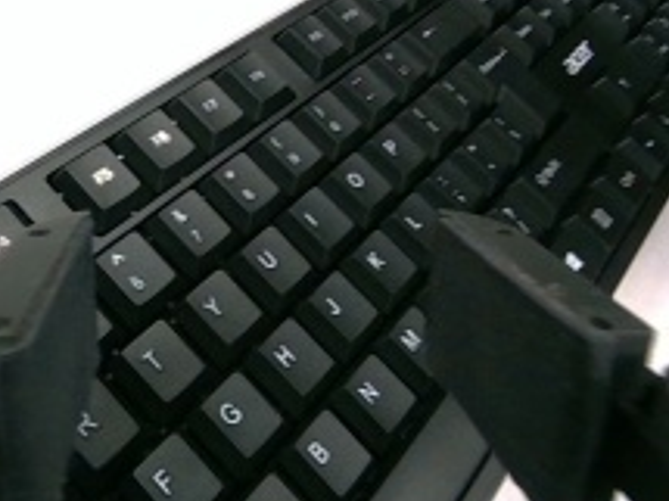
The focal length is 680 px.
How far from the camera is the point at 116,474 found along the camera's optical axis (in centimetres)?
12.8

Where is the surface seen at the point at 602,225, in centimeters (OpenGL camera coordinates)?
(7.9, 0.8, -22.1)

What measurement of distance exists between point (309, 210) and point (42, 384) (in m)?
0.11

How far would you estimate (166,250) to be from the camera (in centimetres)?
15.2

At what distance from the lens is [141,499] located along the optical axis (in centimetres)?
12.5

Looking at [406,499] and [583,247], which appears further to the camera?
[583,247]

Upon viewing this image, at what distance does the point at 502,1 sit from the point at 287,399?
6.94 inches

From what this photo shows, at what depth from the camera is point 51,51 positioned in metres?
0.19

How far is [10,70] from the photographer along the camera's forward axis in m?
0.18

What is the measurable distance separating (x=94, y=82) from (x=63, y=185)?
0.06m

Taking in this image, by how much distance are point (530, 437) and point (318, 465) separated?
67mm

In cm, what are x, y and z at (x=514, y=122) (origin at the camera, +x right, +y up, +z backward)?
(5.6, 4.1, -22.5)

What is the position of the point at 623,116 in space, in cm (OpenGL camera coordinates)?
(9.9, 4.7, -25.6)

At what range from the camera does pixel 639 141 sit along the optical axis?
0.25 metres

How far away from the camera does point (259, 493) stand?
13.6 cm

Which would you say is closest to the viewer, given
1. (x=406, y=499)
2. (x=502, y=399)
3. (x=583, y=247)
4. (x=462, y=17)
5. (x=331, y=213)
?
(x=502, y=399)

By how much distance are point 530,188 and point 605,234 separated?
0.03 m

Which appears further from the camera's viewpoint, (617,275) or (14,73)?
(617,275)

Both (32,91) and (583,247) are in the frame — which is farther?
(583,247)

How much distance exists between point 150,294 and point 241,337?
0.02m

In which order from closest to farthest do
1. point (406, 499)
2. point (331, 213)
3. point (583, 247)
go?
point (406, 499), point (331, 213), point (583, 247)

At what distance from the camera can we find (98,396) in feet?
0.42

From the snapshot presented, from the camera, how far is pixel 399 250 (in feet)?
0.59
